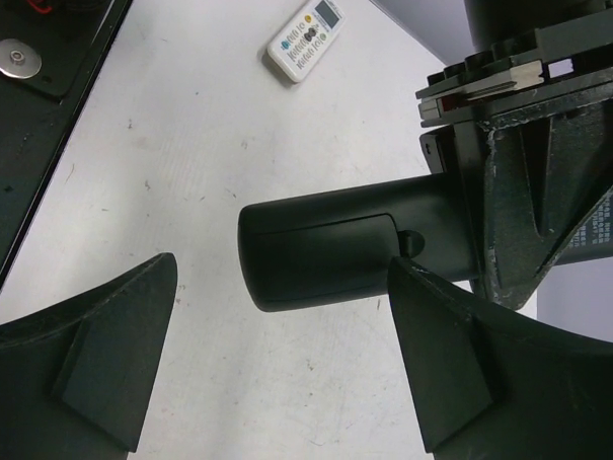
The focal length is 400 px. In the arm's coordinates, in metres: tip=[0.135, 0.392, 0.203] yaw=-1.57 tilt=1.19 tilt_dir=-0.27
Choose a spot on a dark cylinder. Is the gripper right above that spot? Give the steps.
Dark cylinder: at (512, 4)
Where the gripper would land: (280, 265)
Offset right in the image ≈ 0.046 m
Offset up in the image ≈ 0.085 m
Image right, in the arm's axes = (cos(yaw), sin(yaw)) = (cos(-1.57), sin(-1.57)) = (0.001, -1.000)
Image up, in the arm's axes = (-sin(yaw), cos(yaw)) = (1.000, 0.001)
Move = offset right · image right + offset up · image up = 0.046 · (0.001, -1.000) + 0.085 · (1.000, 0.001) = (0.085, -0.046) m
Target = tip + move = (0.135, 0.392) + (0.085, -0.046) = (0.220, 0.346) m
Length of the move = √(0.085² + (-0.046)²) = 0.097 m
Lined up (within 0.02 m)? 0.097 ≥ 0.02, so no
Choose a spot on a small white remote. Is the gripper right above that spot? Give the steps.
Small white remote: at (305, 39)
Where the gripper would land: (280, 265)
Offset right in the image ≈ 0.140 m
Offset up in the image ≈ 0.266 m
Image right, in the arm's axes = (cos(yaw), sin(yaw)) = (cos(-1.57), sin(-1.57)) = (0.001, -1.000)
Image up, in the arm's axes = (-sin(yaw), cos(yaw)) = (1.000, 0.001)
Move = offset right · image right + offset up · image up = 0.140 · (0.001, -1.000) + 0.266 · (1.000, 0.001) = (0.266, -0.140) m
Target = tip + move = (0.135, 0.392) + (0.266, -0.140) = (0.401, 0.252) m
Length of the move = √(0.266² + (-0.140)²) = 0.301 m
Lined up (within 0.02 m)? 0.301 ≥ 0.02, so no
